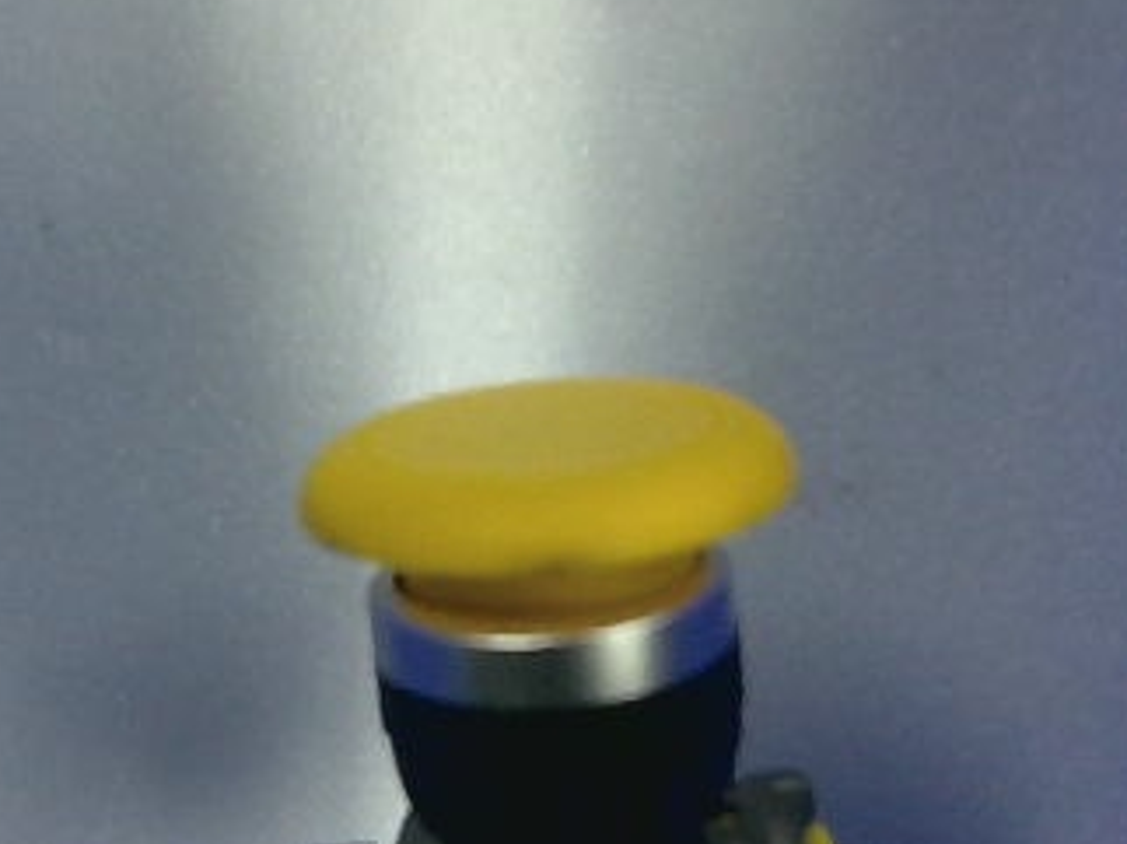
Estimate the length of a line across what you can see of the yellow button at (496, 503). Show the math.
Physical size: about 4.0 cm
Opposite edges: (307, 521), (791, 477)
Apparent size = sqrt((791 - 307)^2 + (521 - 477)^2) = 486 px
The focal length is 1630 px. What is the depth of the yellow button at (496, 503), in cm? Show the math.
Distance = focal length * physical size / apparent size = 1630 * 4.0 / 486 = 13.4 cm
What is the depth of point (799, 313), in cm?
18.7
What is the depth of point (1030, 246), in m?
0.19
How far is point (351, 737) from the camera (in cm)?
19.2
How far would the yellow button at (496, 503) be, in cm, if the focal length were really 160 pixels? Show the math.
Distance = focal length * physical size / apparent size = 160 * 4.0 / 486 = 1.3 cm
